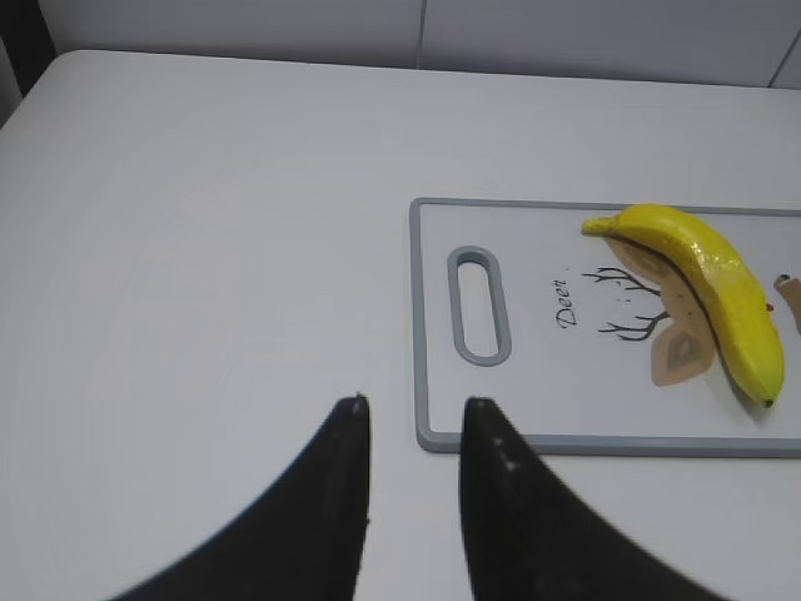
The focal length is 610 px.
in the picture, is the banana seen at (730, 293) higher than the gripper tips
Yes.
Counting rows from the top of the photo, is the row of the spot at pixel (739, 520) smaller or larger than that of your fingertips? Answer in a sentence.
The row number is larger for the spot at pixel (739, 520).
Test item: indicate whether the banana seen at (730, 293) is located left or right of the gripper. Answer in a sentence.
With the gripper as reference, the banana seen at (730, 293) sits to the right.
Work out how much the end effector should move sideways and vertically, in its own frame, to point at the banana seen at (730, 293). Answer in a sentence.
To line the gripper up with the banana seen at (730, 293) in its own frame, it should move 0.222 m to the right and 0.084 m down.
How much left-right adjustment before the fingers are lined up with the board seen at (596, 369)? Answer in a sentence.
The horizontal offset in the image from the tool tip to the board seen at (596, 369) is 0.127 m to the right.
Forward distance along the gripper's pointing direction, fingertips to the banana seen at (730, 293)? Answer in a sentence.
In the pointing direction, the distance still to close between the jaws and the banana seen at (730, 293) is 0.298 m.
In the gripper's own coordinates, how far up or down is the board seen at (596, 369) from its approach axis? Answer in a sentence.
In gripper coordinates, the vertical correction needed to align with the board seen at (596, 369) is 0.130 m down.
